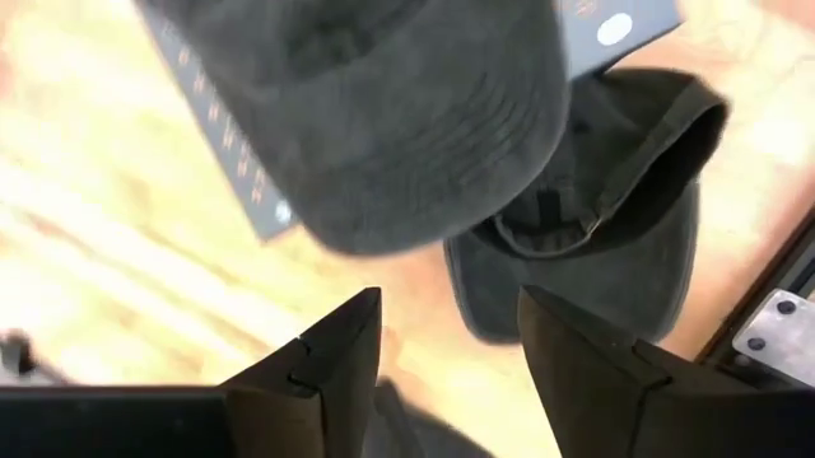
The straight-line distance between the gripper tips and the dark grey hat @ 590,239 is 21.1 cm.
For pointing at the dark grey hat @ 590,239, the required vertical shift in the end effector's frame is down.
